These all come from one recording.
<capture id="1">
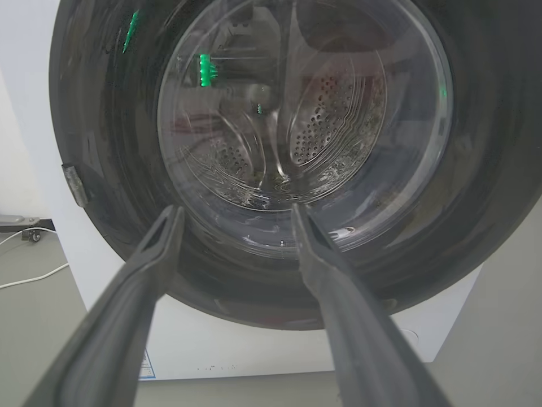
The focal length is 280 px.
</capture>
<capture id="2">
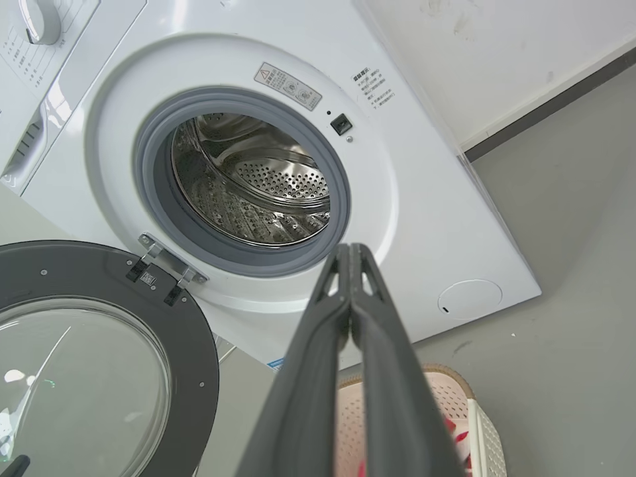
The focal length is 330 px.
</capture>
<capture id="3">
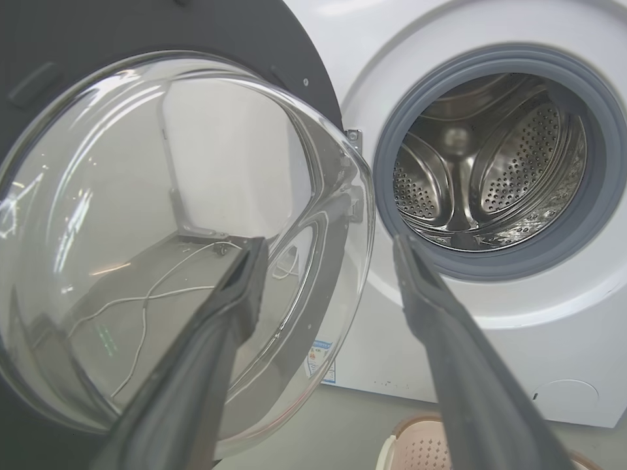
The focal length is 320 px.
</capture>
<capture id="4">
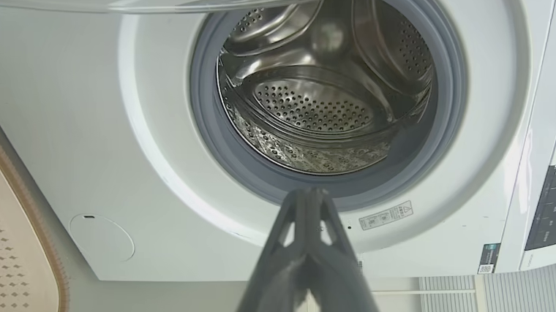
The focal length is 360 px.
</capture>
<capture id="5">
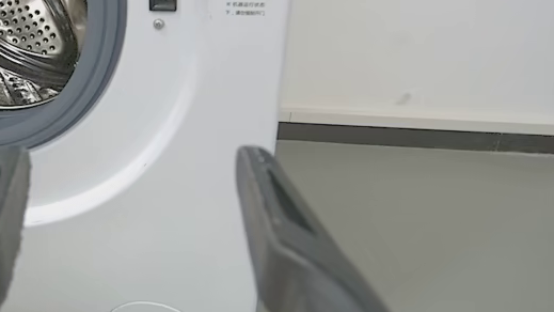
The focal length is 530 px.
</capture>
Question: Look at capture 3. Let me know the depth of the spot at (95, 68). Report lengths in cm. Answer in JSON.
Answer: {"estimate_cm": 18.5}

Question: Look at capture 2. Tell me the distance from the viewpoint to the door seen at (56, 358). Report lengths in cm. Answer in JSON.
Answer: {"estimate_cm": 48.3}

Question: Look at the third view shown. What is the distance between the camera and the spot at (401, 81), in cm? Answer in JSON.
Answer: {"estimate_cm": 42.2}

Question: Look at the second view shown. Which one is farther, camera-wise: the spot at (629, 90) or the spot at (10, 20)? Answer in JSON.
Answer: {"estimate": "spot at (629, 90)"}

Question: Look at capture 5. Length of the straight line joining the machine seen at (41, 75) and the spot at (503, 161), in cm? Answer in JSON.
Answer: {"estimate_cm": 91.7}

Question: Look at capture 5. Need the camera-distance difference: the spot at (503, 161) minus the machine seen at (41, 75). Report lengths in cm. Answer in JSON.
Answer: {"estimate_cm": 41.3}

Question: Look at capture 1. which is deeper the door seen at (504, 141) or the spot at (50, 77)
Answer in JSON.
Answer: {"estimate": "door seen at (504, 141)"}

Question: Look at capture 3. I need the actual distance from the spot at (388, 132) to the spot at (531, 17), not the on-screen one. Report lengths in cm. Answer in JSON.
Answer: {"estimate_cm": 21.4}

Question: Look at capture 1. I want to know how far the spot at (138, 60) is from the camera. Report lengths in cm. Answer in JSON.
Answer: {"estimate_cm": 24.8}

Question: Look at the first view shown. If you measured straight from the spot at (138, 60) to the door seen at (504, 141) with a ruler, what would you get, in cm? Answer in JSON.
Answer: {"estimate_cm": 37.8}

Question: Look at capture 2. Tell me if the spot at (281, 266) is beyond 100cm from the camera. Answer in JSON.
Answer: {"estimate": false}

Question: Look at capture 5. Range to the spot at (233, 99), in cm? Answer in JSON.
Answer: {"estimate_cm": 44.6}

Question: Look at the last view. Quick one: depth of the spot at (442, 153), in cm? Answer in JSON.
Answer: {"estimate_cm": 120.9}

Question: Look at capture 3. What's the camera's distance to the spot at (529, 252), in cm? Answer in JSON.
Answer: {"estimate_cm": 48.4}

